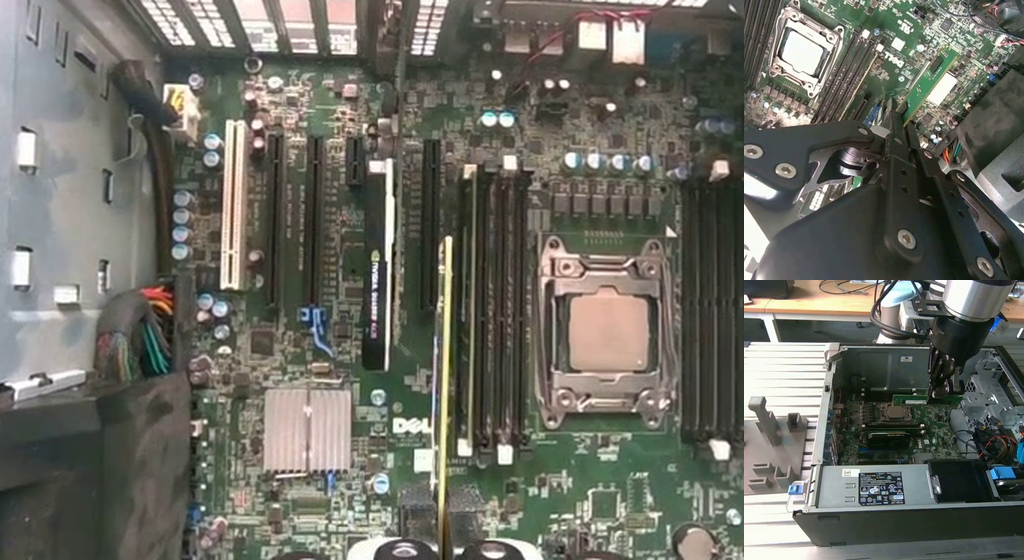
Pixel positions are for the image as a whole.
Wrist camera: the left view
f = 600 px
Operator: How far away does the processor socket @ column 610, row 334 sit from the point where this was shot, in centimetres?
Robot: About 31.2 cm.
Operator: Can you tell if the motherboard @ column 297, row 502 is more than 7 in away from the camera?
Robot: Yep.
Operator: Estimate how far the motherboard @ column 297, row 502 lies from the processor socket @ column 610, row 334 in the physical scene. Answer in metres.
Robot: About 0.187 m.
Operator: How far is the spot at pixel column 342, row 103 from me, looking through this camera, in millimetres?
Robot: About 323 mm.
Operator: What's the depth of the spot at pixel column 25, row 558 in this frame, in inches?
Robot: About 7.2 in.
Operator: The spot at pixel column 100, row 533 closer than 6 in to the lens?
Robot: Nope.
